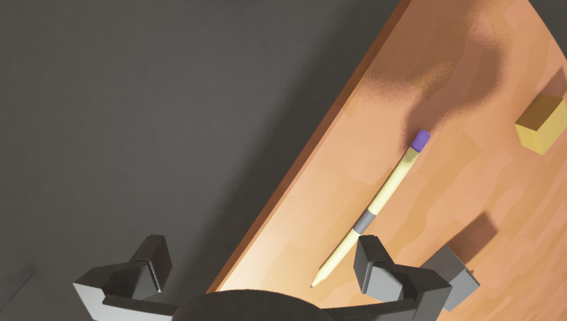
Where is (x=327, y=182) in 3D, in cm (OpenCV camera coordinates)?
(2.9, 1.5, 18.5)

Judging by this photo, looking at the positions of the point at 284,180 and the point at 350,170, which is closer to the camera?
the point at 350,170

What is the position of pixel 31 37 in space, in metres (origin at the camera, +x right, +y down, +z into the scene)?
(-1.189, -0.581, 0.881)

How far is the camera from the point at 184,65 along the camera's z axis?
0.98 metres

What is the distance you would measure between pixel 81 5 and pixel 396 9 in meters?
1.28

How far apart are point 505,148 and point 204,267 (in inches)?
52.47

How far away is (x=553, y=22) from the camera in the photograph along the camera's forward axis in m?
0.88

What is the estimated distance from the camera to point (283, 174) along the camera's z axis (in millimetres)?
1122

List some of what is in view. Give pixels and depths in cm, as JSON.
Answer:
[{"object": "block", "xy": [453, 276], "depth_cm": 17.8}, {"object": "pen", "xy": [374, 206], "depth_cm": 18.4}]

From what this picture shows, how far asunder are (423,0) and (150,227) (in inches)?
52.35

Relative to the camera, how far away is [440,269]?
7.56 inches

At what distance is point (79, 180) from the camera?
1.12 meters

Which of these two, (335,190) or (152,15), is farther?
(152,15)

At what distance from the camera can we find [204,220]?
1.19m

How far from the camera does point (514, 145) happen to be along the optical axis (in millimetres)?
179

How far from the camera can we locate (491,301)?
0.24m

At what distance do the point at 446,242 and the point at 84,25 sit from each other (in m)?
1.34

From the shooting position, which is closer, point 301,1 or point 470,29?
point 470,29
